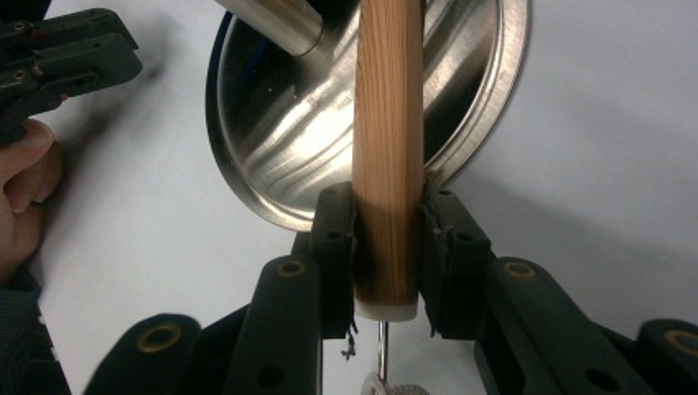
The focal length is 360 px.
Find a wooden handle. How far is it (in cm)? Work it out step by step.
Position in the image: (389, 117)
Endpoints: (353, 160), (422, 160)
Size in the image = 422 - 353 = 69 px
Actual size ≈ 1.8 cm
Depth = focal length * actual size / size in the image = 360 * 1.8 / 69 = 9.4 cm
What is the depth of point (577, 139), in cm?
10.3
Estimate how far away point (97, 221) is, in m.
0.224
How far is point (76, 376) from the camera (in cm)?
21.6
